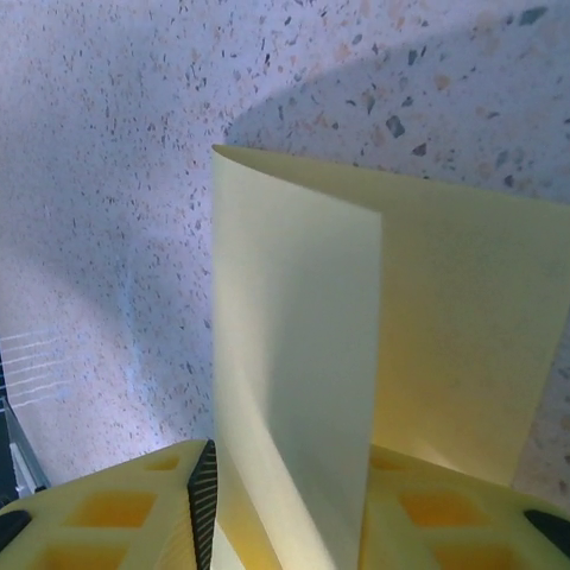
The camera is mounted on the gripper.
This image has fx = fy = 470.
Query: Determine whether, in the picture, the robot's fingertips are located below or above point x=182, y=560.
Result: above
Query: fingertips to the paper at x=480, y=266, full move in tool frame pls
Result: right by 0.038 m; up by 0.039 m; forward by 0.010 m
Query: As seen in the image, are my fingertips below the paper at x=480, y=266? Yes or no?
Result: yes
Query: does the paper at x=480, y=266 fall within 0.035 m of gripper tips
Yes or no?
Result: no
